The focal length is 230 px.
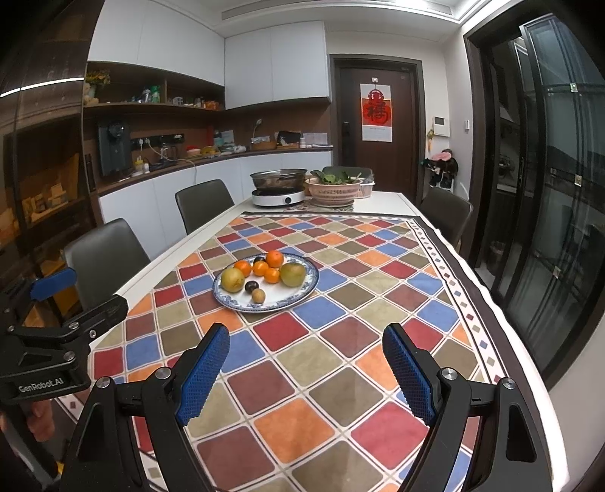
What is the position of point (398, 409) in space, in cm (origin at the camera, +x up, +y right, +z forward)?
(-17.4, 10.8, 21.7)

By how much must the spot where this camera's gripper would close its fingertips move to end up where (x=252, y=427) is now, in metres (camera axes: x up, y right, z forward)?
(-0.150, -0.061, 0.079)

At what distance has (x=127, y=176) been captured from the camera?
1144 millimetres

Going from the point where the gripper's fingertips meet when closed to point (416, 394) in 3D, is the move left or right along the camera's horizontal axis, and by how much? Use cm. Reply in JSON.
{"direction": "right", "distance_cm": 4.1}

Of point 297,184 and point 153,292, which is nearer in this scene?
point 153,292

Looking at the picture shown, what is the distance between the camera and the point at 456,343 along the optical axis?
292 mm

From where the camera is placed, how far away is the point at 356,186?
2.966 ft

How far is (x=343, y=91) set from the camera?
6.524ft

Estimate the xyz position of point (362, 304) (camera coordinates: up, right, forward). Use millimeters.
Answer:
(-77, 99, 399)

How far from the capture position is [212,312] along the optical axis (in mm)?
392

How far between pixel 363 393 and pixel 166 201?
1.409m

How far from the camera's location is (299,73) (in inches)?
62.81

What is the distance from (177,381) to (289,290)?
0.373 m

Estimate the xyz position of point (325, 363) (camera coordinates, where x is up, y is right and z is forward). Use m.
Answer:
(-0.138, 0.026, 0.292)

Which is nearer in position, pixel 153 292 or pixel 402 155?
pixel 153 292

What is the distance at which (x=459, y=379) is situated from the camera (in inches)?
2.57

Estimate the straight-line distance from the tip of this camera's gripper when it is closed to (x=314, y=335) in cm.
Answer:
22.4

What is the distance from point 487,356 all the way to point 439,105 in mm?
2513

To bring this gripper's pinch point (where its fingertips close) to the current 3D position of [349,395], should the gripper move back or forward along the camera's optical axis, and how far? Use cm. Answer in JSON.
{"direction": "forward", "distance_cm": 11.5}

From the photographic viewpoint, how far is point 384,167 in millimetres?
2310

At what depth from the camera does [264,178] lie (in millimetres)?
944

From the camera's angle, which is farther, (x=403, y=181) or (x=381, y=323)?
(x=403, y=181)

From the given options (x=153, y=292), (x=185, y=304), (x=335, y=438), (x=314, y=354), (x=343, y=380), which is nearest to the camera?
(x=335, y=438)

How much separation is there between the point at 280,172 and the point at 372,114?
5.529 ft

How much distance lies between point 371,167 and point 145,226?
2.212m

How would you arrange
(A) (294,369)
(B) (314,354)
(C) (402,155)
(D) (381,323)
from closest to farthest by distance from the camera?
(A) (294,369), (B) (314,354), (D) (381,323), (C) (402,155)

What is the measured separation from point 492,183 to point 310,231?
1.777 meters
